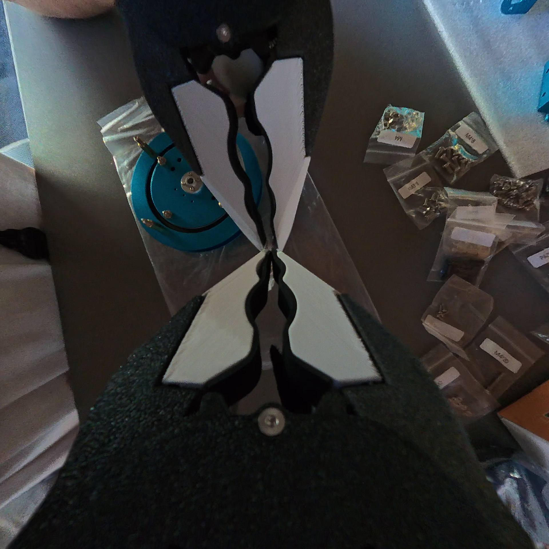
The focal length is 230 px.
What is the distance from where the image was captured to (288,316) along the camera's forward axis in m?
0.110

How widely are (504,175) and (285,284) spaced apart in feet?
0.765

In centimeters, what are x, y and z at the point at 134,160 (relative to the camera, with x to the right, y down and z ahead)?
(-14.6, -11.9, 24.0)

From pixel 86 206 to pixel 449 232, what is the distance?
1.146 feet

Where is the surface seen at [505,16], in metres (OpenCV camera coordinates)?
(0.207, -0.232, 0.206)

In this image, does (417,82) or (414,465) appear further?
(417,82)

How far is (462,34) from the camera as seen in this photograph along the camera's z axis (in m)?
0.210

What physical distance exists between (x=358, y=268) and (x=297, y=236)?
62 mm

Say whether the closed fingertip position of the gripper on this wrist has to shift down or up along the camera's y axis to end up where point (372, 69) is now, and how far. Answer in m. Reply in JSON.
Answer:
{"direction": "up", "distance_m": 0.181}

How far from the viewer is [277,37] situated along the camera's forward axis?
0.101 meters

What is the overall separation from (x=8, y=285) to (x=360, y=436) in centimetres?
28.7

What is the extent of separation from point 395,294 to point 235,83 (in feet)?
0.632

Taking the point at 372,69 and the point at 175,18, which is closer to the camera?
the point at 175,18

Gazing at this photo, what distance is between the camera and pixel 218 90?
112mm

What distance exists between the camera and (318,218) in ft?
0.701

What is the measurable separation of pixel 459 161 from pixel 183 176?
0.242 meters

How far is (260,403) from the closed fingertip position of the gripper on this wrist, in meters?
0.139

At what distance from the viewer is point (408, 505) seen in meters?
0.040

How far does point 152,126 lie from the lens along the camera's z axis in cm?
24.2

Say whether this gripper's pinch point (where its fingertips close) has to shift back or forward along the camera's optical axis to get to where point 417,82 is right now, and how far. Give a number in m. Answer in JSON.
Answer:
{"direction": "forward", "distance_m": 0.062}

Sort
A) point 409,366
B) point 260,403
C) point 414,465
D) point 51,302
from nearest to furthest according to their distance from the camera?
1. point 414,465
2. point 409,366
3. point 260,403
4. point 51,302

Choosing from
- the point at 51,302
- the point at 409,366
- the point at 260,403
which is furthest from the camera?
the point at 51,302

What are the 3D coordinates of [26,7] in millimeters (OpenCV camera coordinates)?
(-297, -320, 276)

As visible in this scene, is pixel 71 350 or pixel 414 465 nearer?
pixel 414 465

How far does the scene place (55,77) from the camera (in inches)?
10.36

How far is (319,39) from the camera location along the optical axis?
10.1 cm

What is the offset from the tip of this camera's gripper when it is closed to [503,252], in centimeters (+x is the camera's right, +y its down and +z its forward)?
(19.2, -0.3, 3.9)
